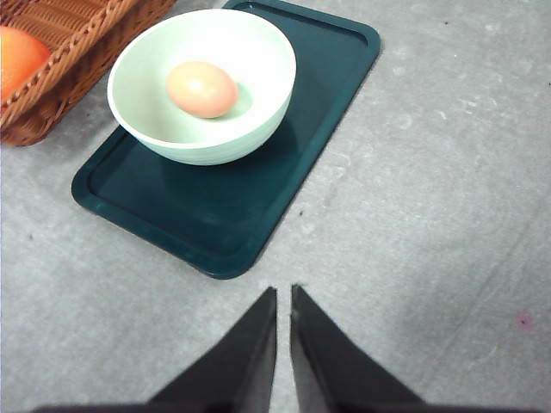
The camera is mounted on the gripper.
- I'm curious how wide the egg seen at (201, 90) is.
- approx. 5.3 cm
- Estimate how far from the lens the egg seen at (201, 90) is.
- approx. 28.9 cm
